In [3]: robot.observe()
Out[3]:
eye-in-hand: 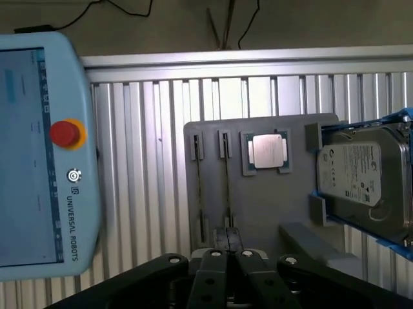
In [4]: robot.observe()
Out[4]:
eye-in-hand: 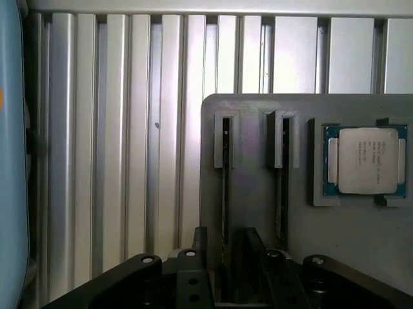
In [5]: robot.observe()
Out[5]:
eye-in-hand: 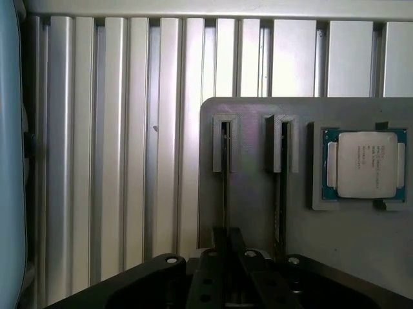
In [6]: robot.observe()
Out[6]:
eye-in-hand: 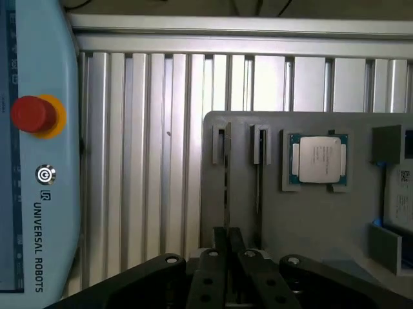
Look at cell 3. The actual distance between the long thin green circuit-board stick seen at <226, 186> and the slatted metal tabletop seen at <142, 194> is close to 0.113m.
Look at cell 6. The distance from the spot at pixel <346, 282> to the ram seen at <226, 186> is 0.163m.
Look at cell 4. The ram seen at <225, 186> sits 0.173m from the camera.
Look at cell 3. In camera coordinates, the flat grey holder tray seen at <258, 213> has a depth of 0.338m.
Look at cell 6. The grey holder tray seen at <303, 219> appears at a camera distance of 0.243m.
